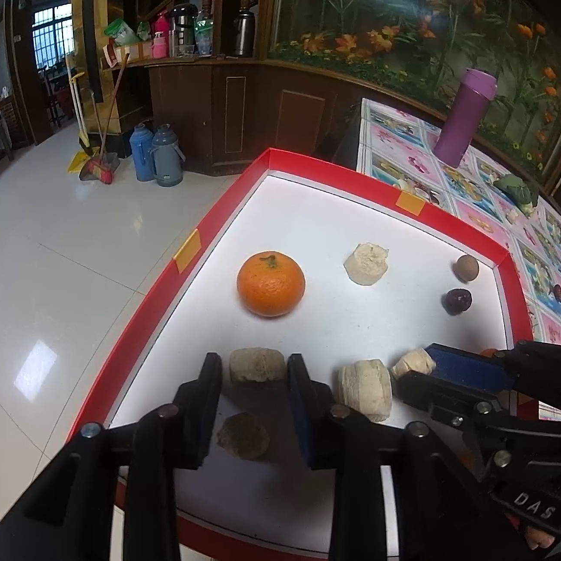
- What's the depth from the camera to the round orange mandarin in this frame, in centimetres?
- About 13 centimeters.
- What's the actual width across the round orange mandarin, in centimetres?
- About 4 centimeters.
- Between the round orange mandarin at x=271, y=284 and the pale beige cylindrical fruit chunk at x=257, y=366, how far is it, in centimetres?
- About 4 centimeters.
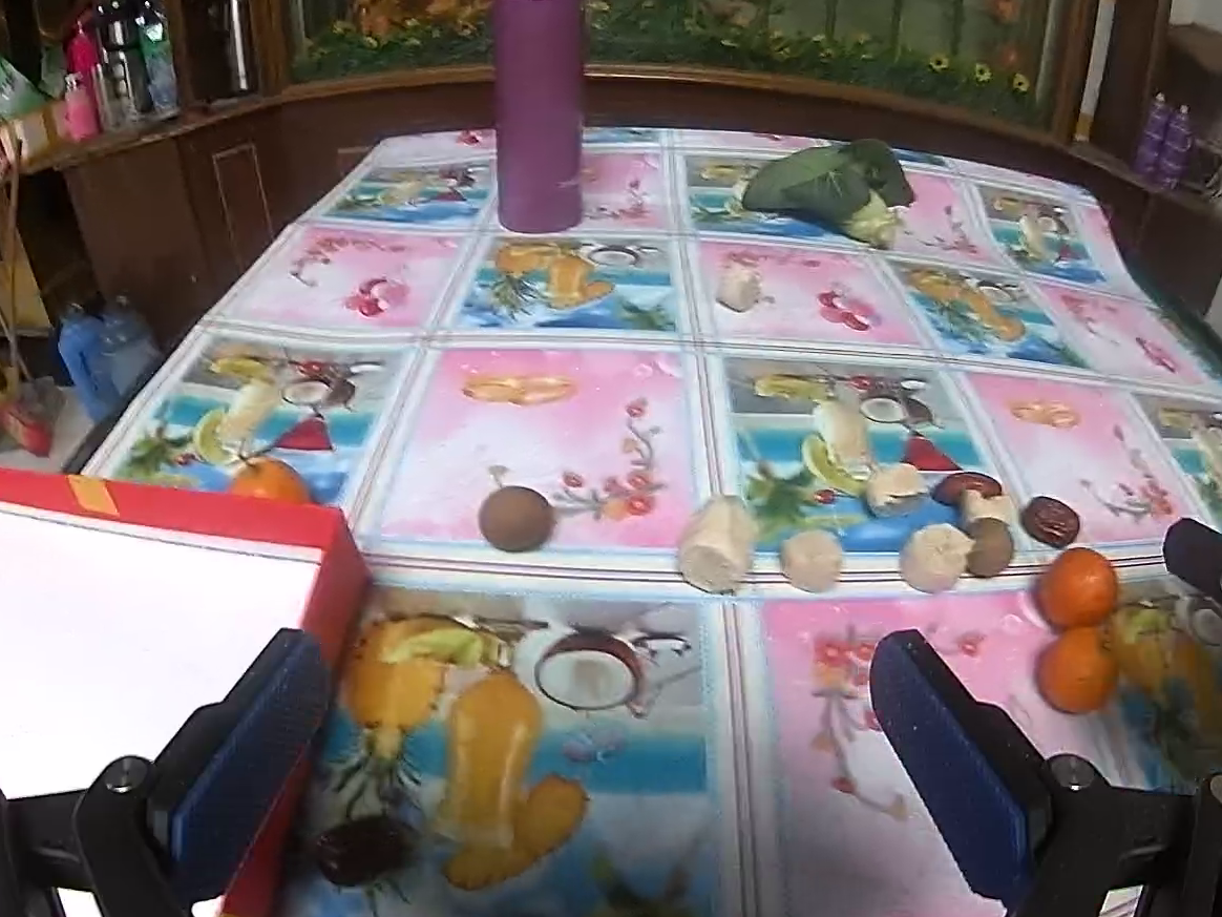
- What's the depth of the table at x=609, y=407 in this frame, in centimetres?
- About 30 centimeters.
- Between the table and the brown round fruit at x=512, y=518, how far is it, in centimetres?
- About 9 centimeters.
